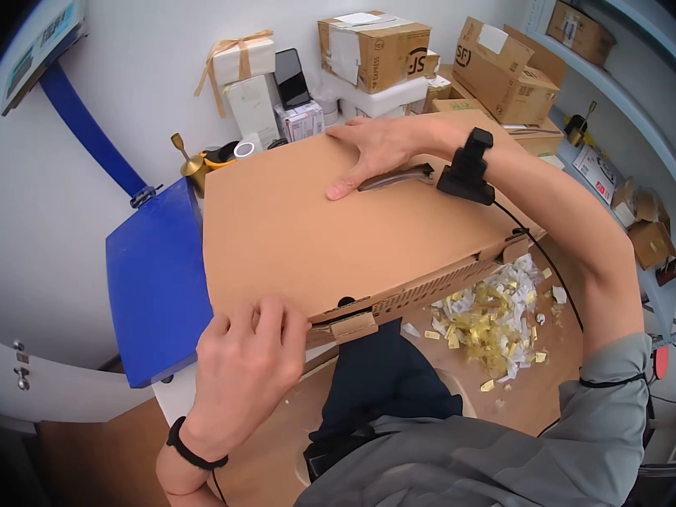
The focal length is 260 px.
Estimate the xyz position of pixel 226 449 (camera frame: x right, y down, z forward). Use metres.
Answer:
(-0.104, 0.177, 0.170)

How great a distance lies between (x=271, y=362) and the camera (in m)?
0.166

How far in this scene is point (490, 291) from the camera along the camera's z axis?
3.450 feet

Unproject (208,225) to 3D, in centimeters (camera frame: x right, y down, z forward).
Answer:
(-16.8, -3.6, 30.7)

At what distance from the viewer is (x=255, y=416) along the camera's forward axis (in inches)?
6.67

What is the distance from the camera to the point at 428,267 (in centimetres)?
26.6

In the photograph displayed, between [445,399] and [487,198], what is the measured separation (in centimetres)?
51.3

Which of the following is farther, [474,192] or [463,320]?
[463,320]

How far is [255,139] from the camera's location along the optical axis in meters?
0.583

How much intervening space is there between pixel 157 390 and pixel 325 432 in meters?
0.405

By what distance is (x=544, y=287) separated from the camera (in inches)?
44.01

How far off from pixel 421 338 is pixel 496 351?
0.387 m

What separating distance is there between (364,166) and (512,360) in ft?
3.916

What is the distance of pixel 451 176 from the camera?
0.870ft

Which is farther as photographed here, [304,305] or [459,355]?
[459,355]

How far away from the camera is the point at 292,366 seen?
0.569ft

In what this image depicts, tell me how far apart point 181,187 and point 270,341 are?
0.519m

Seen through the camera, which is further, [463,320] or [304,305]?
[463,320]

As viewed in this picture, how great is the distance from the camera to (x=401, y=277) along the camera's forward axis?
0.263m

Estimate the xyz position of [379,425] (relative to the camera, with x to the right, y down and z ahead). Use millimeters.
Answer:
(83, 362, 454)

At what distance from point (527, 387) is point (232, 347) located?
1421mm
